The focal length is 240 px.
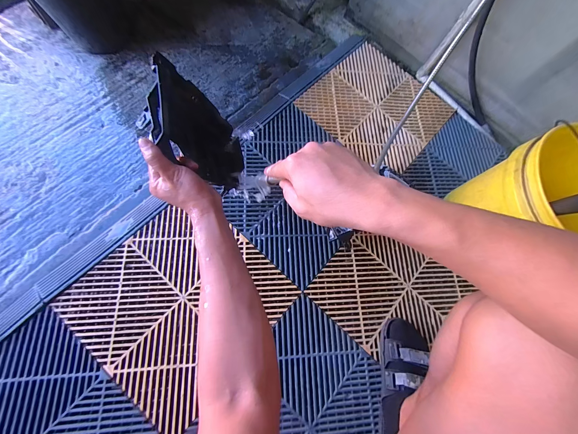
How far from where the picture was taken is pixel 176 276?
1.859 ft

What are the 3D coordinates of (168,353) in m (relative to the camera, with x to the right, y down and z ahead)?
(-0.256, 0.291, 0.520)

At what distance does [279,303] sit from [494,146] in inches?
34.24

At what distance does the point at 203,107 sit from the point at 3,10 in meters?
1.119

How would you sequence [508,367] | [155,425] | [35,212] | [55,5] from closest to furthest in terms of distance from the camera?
[508,367], [155,425], [35,212], [55,5]

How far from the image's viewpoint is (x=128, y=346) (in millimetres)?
517

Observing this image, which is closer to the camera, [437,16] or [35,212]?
[35,212]

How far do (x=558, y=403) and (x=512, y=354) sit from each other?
0.046 meters

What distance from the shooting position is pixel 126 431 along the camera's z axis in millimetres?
473

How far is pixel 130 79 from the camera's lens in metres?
0.762

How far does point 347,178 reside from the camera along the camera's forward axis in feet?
0.767

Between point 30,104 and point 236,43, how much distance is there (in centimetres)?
65.1

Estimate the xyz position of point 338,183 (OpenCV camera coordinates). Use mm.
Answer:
(48, -32, 233)

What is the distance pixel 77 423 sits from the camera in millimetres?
482

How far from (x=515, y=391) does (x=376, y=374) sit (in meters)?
0.365

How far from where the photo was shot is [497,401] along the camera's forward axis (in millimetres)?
256

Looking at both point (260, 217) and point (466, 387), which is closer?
point (466, 387)

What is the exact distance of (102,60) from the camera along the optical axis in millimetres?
792

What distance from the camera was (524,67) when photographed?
0.698m

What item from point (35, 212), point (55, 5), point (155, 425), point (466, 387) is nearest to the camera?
point (466, 387)

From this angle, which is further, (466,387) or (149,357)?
(149,357)

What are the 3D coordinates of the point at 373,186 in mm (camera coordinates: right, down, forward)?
(78, -28, 226)

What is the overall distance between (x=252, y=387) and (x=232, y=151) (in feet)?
1.470
